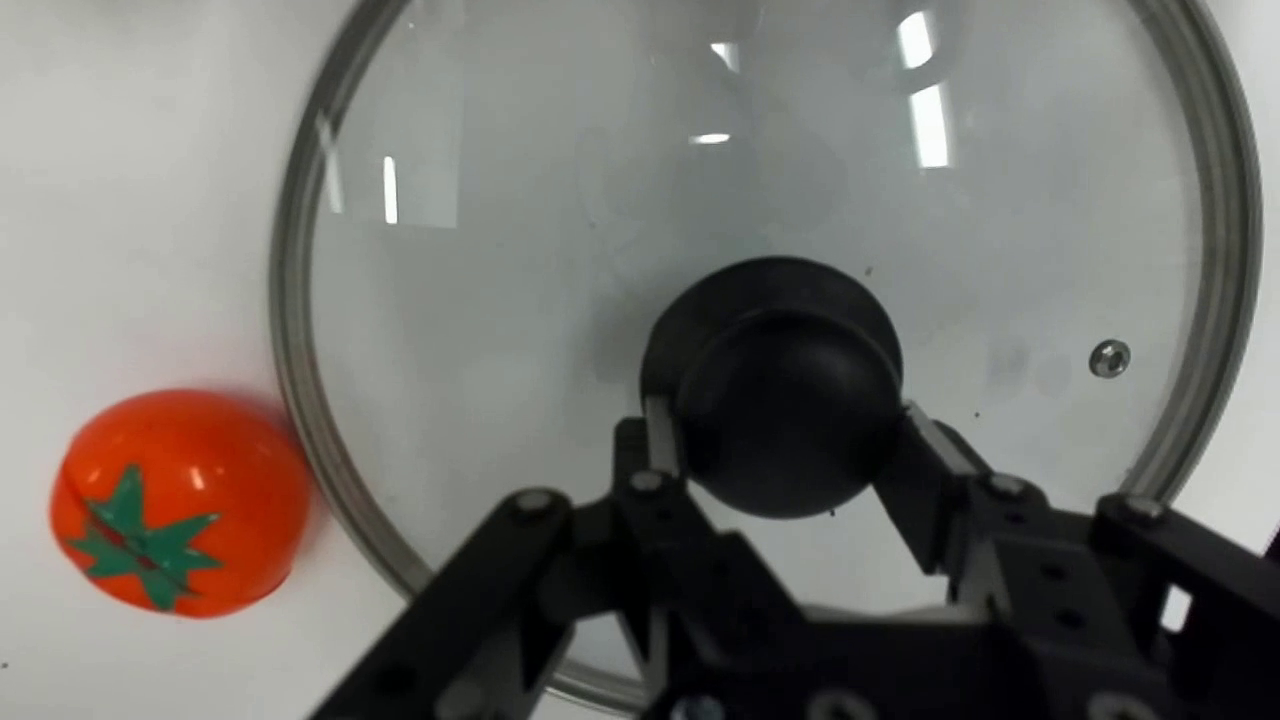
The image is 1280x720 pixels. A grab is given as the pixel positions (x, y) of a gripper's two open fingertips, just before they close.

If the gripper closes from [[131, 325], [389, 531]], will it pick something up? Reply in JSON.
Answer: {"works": false, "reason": "slips"}

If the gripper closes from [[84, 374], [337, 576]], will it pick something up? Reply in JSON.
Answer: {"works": true}

